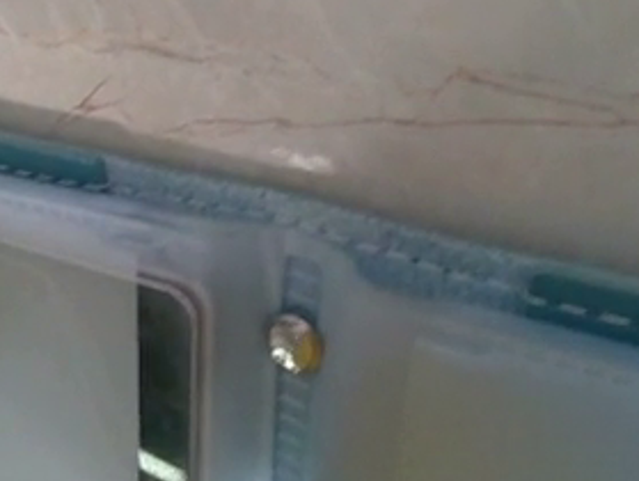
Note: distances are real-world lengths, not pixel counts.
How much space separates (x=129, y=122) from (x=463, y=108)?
0.034 m

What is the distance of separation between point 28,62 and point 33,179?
1.3 cm

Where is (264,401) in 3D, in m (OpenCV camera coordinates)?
(-0.006, 0.017, 0.092)

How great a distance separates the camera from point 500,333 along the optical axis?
0.079m

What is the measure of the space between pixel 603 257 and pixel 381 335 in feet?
0.064

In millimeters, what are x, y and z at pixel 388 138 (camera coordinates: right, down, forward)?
(6, -9, 81)

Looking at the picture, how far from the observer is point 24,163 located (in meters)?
0.095

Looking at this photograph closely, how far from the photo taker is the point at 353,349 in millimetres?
85

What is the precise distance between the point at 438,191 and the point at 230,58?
0.074 ft

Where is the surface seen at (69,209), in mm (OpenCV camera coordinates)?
(-25, -3, 89)

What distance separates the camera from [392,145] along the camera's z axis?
82mm

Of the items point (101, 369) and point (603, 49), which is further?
point (101, 369)

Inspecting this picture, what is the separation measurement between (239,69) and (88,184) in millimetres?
21

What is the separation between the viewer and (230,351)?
3.47 inches

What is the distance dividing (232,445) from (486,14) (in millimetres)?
49

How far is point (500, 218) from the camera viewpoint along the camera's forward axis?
0.081 m

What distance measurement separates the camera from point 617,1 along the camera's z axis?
7.1 centimetres

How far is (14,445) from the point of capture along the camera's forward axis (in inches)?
4.17

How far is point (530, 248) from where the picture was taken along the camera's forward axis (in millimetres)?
81
